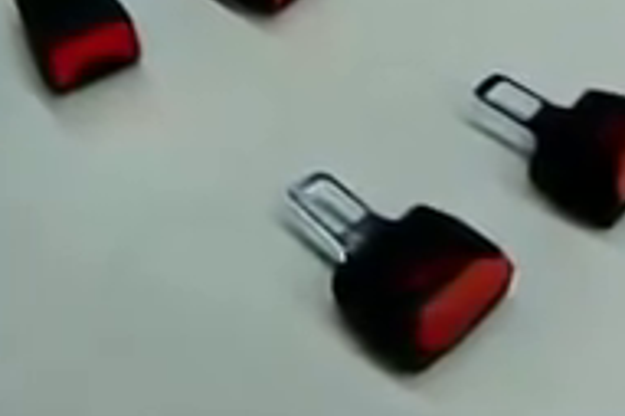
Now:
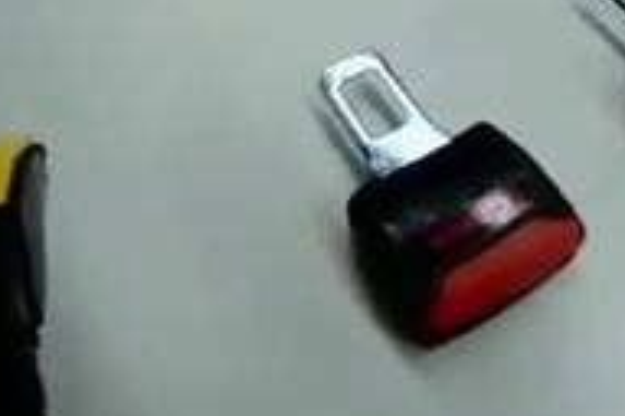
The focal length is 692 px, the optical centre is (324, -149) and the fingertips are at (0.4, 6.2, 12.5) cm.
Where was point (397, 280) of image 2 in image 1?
[380, 323]
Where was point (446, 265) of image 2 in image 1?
[421, 300]
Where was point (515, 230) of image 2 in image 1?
[465, 271]
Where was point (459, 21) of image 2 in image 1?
[378, 140]
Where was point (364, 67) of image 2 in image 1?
[318, 185]
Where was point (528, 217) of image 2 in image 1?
[473, 262]
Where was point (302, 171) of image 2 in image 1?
[281, 266]
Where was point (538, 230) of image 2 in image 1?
[481, 270]
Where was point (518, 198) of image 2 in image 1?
[463, 249]
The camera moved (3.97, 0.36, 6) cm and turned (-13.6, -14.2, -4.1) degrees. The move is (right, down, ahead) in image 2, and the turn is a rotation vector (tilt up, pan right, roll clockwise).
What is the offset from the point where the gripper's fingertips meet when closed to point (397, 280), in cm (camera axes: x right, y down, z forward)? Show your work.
Same point in image 1: (380, 323)
Lens distortion: too large to triangulate
Depth ≈ 13.8 cm
Right of the camera ≈ 1.7 cm
Down from the camera ≈ 10.0 cm
From the fingertips = (right, down, depth) - fingertips = (1.7, 10.0, 13.8) - (0.4, 6.2, 12.5) = (1.3, 3.8, 1.3) cm
Between the fingers? no
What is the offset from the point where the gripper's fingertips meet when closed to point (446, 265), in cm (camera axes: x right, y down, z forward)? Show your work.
Same point in image 1: (421, 300)
Lens distortion: too large to triangulate
Depth ≈ 13.4 cm
Right of the camera ≈ 2.8 cm
Down from the camera ≈ 9.3 cm
From the fingertips = (right, down, depth) - fingertips = (2.8, 9.3, 13.4) - (0.4, 6.2, 12.5) = (2.4, 3.1, 0.9) cm
Between the fingers? no
